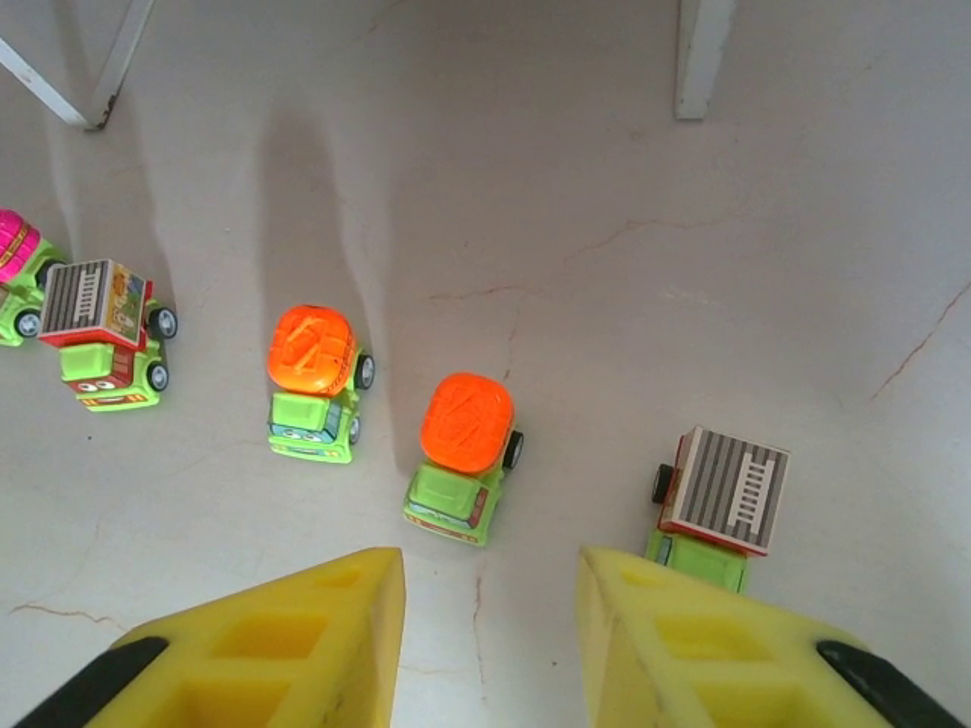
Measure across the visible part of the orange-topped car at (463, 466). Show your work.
Physical size ≈ 5.3 cm
Edges: (442, 534), (490, 379)
Size in the image = sqrt((490 - 442)^2 + (534 - 379)^2) = 162 px
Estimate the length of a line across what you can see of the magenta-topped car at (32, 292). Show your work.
Physical size ≈ 4.6 cm
Edges: (32, 226), (32, 337)
Size in the image = 337 - 226 = 111 px
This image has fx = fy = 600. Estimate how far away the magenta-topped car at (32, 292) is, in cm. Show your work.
Depth = focal length * physical size / size in the image = 600 * 4.6 / 111 = 24.9 cm
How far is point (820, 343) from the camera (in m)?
0.20
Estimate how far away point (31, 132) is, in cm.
29.7
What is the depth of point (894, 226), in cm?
21.4
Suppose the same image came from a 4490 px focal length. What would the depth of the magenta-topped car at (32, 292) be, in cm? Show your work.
Depth = focal length * physical size / size in the image = 4490 * 4.6 / 111 = 186.1 cm
